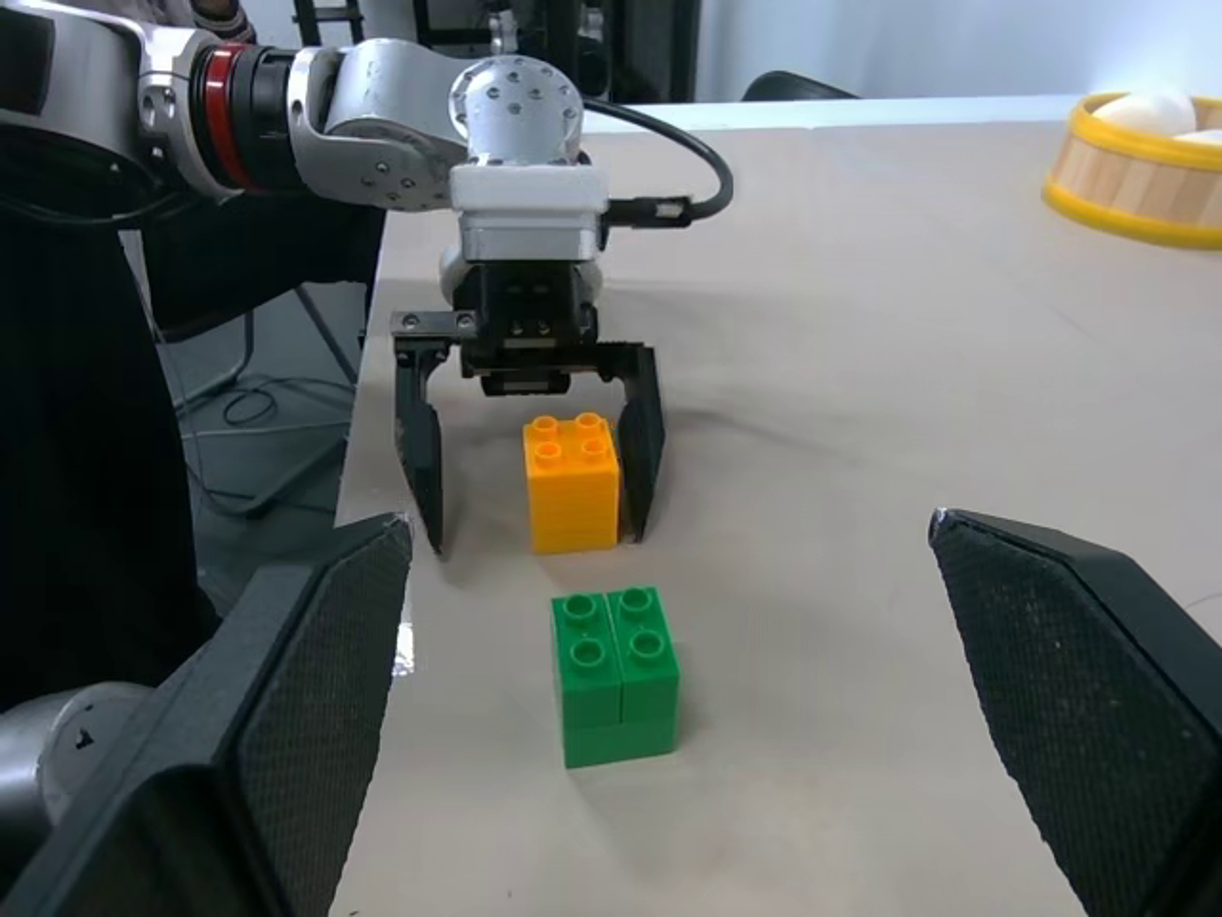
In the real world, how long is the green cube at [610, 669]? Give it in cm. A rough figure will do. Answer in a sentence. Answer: From one end to the other, the green cube at [610, 669] is roughly 5 cm.
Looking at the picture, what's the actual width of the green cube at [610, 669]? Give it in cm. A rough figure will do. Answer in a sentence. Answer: Edge to edge, the green cube at [610, 669] spans 3 cm.
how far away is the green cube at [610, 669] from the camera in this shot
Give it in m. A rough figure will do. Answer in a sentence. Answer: The distance from the camera to the green cube at [610, 669] is 0.19 m.
